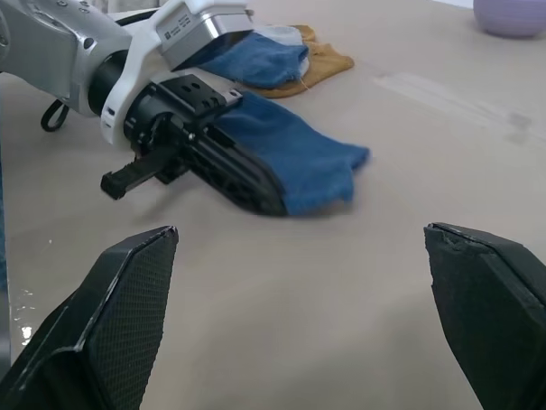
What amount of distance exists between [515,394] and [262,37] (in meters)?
0.409

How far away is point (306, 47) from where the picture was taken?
38.3 centimetres

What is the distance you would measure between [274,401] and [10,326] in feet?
0.438

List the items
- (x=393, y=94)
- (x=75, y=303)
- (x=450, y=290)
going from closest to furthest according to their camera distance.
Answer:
(x=75, y=303)
(x=450, y=290)
(x=393, y=94)

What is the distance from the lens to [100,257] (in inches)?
2.90

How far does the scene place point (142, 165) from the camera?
8.01 inches

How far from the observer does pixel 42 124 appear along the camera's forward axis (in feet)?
1.003

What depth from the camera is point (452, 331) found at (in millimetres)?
83

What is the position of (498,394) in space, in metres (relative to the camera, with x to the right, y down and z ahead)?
(0.043, 0.036, 0.067)

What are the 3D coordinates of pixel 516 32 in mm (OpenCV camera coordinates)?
(341, -242, 491)

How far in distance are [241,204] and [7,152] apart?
212mm

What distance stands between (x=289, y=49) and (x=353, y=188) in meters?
0.215

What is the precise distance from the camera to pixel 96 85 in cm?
21.9

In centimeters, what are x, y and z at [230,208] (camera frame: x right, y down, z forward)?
(-2.7, 0.2, 22.6)

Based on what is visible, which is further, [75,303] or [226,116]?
[226,116]

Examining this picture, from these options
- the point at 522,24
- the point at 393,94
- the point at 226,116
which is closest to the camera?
the point at 226,116

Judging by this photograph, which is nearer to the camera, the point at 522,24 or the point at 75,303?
the point at 75,303

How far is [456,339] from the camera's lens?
8.1cm

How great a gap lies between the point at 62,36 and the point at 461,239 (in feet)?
0.770

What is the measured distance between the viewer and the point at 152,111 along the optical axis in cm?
20.5

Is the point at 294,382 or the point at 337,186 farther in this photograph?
the point at 337,186

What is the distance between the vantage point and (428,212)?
0.706 feet

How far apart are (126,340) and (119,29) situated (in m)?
0.224
